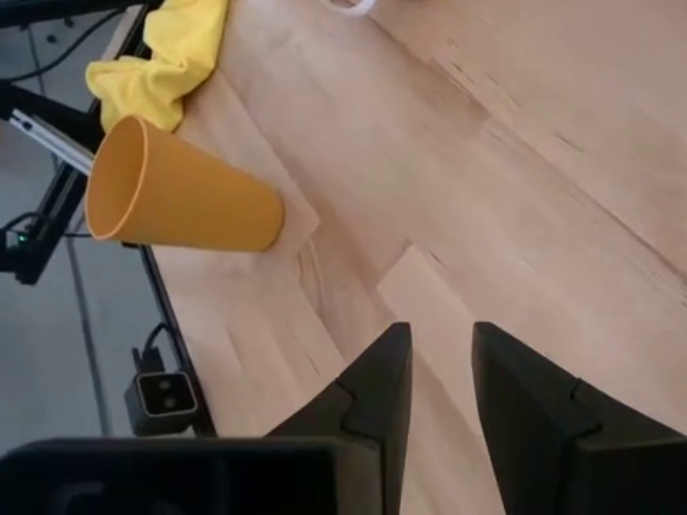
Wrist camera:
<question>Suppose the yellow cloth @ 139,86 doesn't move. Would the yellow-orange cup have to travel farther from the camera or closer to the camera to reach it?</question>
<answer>farther</answer>
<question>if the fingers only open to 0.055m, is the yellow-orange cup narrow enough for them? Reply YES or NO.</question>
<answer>NO</answer>
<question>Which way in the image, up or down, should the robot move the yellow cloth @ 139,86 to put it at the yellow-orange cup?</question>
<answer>down</answer>
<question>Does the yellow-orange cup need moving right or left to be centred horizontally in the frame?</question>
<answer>right</answer>
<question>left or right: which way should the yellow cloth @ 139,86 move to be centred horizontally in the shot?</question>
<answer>right</answer>
